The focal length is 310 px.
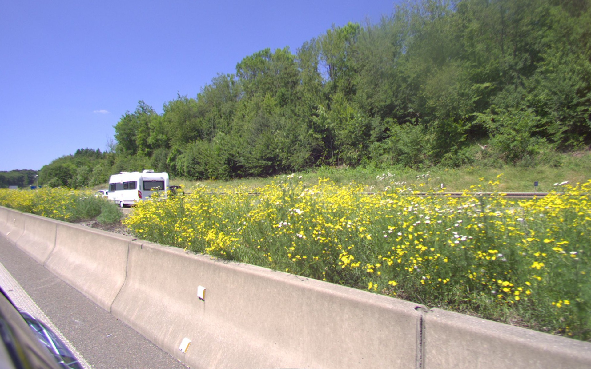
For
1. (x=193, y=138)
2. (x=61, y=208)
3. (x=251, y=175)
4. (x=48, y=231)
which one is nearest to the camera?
(x=48, y=231)

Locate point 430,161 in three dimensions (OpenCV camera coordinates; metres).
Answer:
(13.48, -2.02, 29.59)

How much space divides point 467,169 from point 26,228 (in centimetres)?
2730

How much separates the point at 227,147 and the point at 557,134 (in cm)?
3718

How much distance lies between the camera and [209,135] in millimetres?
62190

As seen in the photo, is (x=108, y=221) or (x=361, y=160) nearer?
(x=108, y=221)

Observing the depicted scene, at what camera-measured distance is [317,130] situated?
38391 mm

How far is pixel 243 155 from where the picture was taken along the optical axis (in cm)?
4216

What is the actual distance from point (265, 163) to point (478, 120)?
77.6 ft

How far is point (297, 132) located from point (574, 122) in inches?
1060

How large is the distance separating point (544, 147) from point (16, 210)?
3172cm

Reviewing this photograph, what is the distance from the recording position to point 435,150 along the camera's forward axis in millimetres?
29348

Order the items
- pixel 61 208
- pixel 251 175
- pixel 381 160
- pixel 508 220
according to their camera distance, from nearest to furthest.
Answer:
pixel 508 220
pixel 61 208
pixel 381 160
pixel 251 175

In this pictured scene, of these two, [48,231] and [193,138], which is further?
[193,138]

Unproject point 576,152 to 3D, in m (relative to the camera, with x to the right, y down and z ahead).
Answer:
(22.39, -2.40, 24.08)

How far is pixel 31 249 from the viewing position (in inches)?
266

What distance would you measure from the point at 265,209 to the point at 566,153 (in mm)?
30459

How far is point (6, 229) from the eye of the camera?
31.6ft

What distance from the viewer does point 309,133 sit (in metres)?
38.2

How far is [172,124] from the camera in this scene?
193ft

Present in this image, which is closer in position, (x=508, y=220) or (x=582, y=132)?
(x=508, y=220)

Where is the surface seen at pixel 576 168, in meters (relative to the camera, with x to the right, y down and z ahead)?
(19.08, -0.96, 20.50)

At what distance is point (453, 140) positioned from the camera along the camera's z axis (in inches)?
1092
